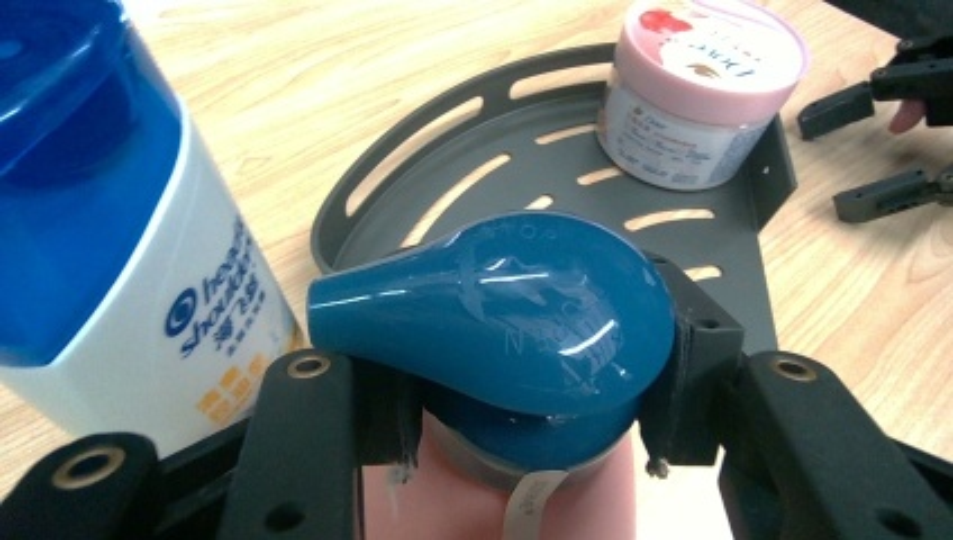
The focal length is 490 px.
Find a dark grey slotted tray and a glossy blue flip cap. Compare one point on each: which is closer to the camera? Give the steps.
Dark grey slotted tray: pixel (531, 169), depth ≈ 29.2 cm
Glossy blue flip cap: pixel (520, 311), depth ≈ 6.9 cm
Compare the depths: 6.9 < 29.2
Closer: glossy blue flip cap
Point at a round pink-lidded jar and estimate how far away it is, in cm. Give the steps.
Pixel: (709, 66)
Opposite edges: (615, 64), (771, 116)
Span in the image = sqrt((771 - 615)^2 + (116 - 64)^2) = 164 px
Real span ≈ 8.3 cm
Depth = focal length * real span / span in the image = 490 * 8.3 / 164 = 24.8 cm
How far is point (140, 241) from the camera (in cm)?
8.5
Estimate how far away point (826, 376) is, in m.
0.068
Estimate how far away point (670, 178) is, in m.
0.280
